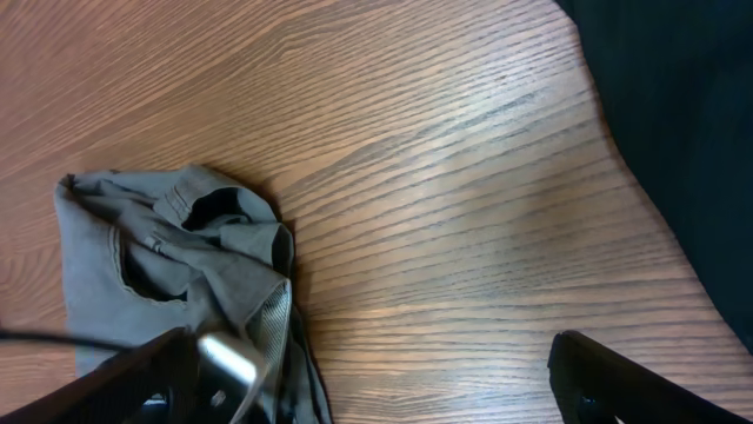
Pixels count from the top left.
Prompt: How far from the tips of my gripper is the grey fabric at (x=177, y=239)?
Response: 10.2 inches

